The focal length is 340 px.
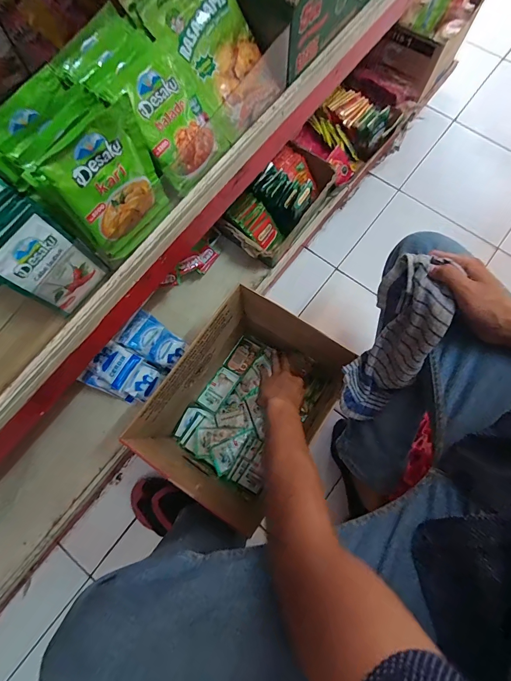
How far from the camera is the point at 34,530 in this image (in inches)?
27.10

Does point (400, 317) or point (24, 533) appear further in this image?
point (24, 533)

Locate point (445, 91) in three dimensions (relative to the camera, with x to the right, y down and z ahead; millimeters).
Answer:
(544, -715, 979)

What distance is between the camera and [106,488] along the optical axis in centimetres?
76.6

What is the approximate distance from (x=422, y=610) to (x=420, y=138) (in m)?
1.12

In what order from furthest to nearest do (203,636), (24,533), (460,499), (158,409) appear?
1. (24,533)
2. (158,409)
3. (460,499)
4. (203,636)

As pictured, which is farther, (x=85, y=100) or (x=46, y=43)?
(x=46, y=43)

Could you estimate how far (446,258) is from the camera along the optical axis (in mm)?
426

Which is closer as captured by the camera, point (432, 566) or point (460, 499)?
point (432, 566)

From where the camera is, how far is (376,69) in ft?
2.83

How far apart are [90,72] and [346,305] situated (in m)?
0.75

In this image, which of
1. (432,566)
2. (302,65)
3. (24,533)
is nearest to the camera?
(432,566)

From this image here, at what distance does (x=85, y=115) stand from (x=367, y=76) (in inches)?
34.74

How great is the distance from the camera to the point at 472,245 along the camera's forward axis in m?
0.91

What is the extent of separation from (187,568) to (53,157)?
35.8 centimetres

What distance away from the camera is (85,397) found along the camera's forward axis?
0.79 meters

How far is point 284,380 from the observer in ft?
1.93

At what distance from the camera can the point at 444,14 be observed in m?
0.80

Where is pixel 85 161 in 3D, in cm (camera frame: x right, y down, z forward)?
(-13.2, -13.9, 26.4)

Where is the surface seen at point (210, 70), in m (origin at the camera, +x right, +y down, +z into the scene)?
(-0.048, -0.288, 0.363)

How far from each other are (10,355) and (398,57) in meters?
1.04

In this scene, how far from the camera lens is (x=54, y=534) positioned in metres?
0.67

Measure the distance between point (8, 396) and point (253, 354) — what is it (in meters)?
0.53
